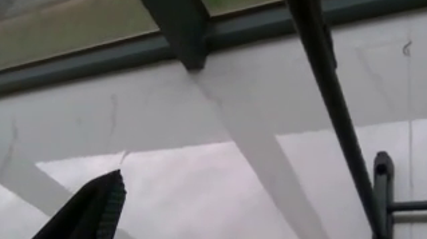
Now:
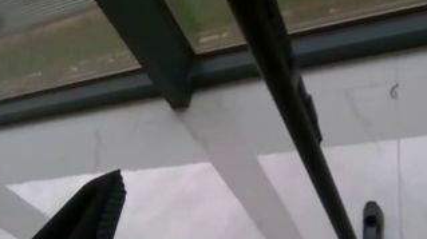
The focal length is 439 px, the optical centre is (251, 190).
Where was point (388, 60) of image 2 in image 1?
[401, 20]
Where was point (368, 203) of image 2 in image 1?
[379, 153]
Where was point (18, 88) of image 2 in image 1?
[36, 54]
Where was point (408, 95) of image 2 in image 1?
[420, 52]
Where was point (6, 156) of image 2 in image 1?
[25, 121]
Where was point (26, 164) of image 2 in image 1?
[44, 128]
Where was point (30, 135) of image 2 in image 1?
[48, 100]
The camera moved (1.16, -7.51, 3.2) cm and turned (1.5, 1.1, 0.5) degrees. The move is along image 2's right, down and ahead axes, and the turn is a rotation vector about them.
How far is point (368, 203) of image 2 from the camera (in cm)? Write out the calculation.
In image 1: (379, 153)
Lens distortion: small
With the camera's turn undone = (379, 153) rotated by (-1.5, -1.1, -0.5) degrees = (369, 164)
Parallax in y = 164 - 203 = -39 px
Pixels from centre = 164 - 190 = -26 px
Depth = (focal length * move down - pixels from centre * move ahead) / parallax = (439 * (-7.51) - (-26) * 3.2) / (-39) = (-3296.89 - (-83.2)) / (-39) = -3213.69 / (-39) = 82.4 cm
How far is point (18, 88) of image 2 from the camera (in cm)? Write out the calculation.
In image 1: (36, 54)
Lens distortion: small
With the camera's turn undone = (36, 54) rotated by (-1.5, -1.1, -0.5) degrees = (26, 67)
Parallax in y = 67 - 88 = -21 px
Pixels from centre = 67 - 190 = -123 px
Depth = (focal length * move down - pixels from centre * move ahead) / parallax = (439 * (-7.51) - (-123) * 3.2) / (-21) = (-3296.89 - (-393.6)) / (-21) = -2903.29 / (-21) = 138.3 cm
